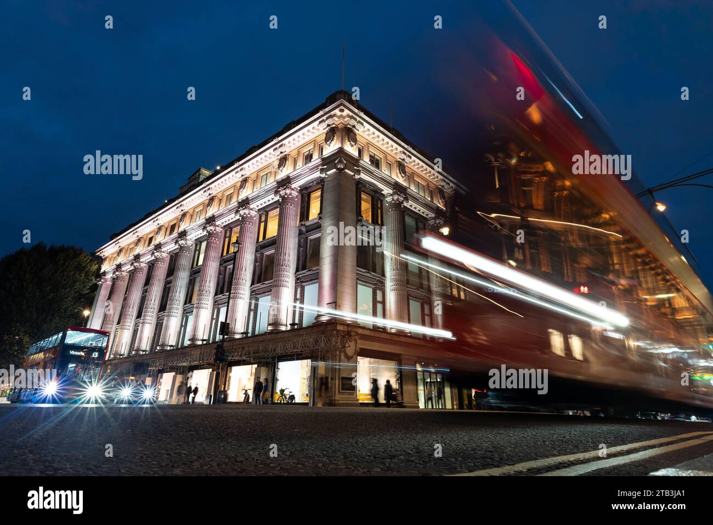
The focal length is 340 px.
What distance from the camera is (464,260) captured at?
9344 millimetres

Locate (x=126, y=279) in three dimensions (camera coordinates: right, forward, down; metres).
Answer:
(-31.64, 47.06, 2.31)

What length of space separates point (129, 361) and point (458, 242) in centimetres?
4027

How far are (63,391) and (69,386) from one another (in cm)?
31

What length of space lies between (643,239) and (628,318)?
9.10 feet

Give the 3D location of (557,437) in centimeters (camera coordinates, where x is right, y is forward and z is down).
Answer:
(273, 463, 238)

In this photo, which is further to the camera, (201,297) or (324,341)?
(201,297)

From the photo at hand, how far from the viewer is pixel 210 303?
106 feet

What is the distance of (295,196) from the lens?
96.6 ft

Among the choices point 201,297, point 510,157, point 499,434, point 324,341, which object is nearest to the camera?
point 499,434

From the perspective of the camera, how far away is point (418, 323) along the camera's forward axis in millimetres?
28953

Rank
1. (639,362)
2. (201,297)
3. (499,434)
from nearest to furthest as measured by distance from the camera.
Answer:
(499,434) < (639,362) < (201,297)

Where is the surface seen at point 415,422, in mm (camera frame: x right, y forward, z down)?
(1237, 7164, 3343)

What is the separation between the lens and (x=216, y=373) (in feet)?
74.0

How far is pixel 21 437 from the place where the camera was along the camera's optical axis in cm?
335

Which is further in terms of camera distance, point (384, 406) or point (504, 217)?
point (384, 406)

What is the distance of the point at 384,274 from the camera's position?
28125 millimetres

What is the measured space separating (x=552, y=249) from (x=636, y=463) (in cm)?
723

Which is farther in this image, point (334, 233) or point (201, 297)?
point (201, 297)

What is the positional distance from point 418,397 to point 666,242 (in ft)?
57.9

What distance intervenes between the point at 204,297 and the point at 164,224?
57.5 feet

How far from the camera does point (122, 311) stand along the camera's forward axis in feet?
145

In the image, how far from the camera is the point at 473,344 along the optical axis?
8844 mm
